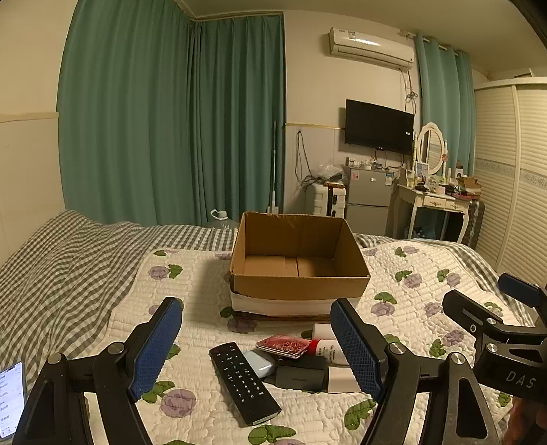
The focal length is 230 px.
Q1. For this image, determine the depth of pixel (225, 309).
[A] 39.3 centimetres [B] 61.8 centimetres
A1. A

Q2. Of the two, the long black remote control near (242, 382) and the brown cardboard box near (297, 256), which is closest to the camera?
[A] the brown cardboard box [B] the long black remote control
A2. B

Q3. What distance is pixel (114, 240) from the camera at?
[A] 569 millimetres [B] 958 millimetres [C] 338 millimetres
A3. A

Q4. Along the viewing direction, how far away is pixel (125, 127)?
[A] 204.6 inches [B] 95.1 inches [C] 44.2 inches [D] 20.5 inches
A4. C

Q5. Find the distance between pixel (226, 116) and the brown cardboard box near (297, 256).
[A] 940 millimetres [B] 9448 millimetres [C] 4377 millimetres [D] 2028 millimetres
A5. D

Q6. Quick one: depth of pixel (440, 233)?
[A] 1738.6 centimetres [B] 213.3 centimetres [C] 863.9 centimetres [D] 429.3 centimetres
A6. B

